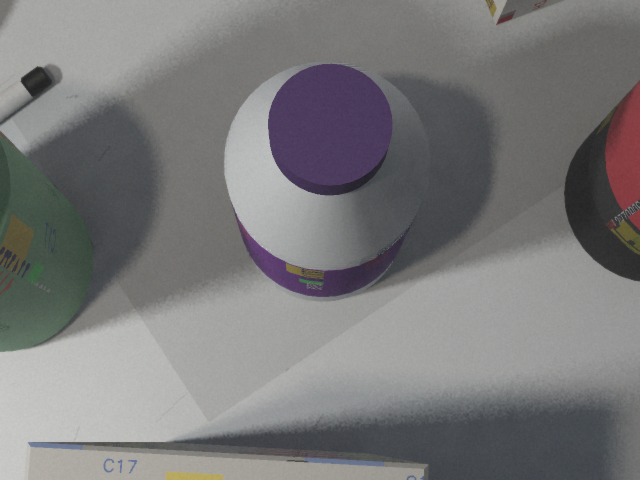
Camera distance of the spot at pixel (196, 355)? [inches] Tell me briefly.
The camera sees the spot at pixel (196, 355) at a depth of 17.4 inches.

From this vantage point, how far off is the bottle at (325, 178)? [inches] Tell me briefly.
Seen from the camera, the bottle at (325, 178) lies at a depth of 12.2 inches.

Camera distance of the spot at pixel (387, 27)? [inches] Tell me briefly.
The depth of the spot at pixel (387, 27) is 18.1 inches.

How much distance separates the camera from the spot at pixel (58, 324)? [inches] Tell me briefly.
Looking through the camera, the spot at pixel (58, 324) is about 16.8 inches away.

